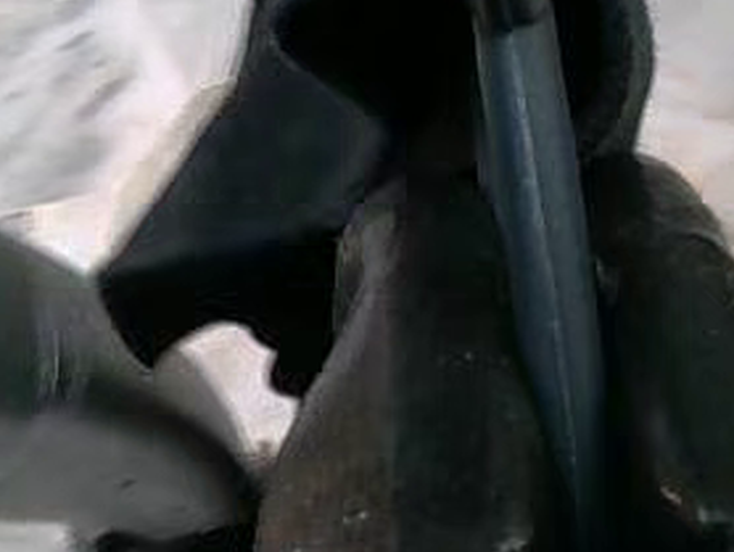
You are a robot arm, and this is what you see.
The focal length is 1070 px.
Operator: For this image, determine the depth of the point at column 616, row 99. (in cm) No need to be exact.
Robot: The point at column 616, row 99 sits about 9 centimetres away.
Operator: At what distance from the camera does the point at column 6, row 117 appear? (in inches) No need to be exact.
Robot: Somewhere near 42 inches.
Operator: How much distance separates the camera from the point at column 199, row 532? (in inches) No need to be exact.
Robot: Roughly 16 inches from the viewpoint.
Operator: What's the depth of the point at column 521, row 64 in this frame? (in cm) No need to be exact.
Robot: Somewhere near 7 centimetres.
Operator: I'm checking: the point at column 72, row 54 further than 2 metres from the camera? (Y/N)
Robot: N.
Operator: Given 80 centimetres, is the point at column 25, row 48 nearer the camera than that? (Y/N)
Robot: N.
